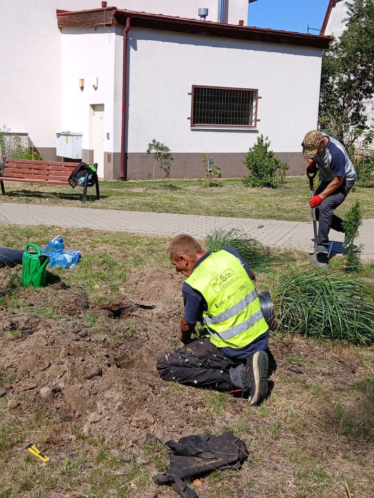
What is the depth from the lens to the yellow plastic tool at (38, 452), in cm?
341.2
